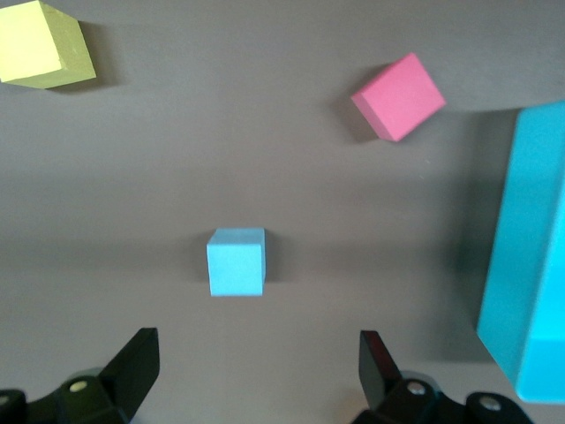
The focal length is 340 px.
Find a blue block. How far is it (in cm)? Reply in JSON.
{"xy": [521, 330], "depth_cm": 36.4}
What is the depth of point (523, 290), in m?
0.363
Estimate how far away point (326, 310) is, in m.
0.456
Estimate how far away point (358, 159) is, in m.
0.403
